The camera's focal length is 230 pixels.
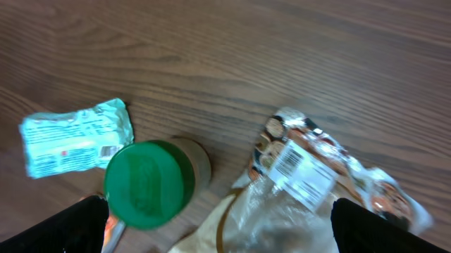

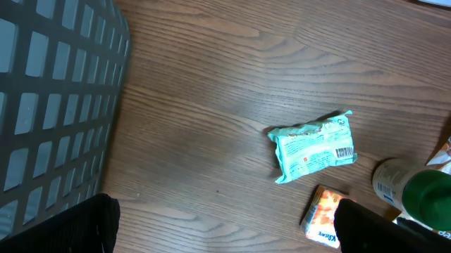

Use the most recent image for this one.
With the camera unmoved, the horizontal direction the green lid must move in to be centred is left.
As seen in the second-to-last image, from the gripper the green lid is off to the left.
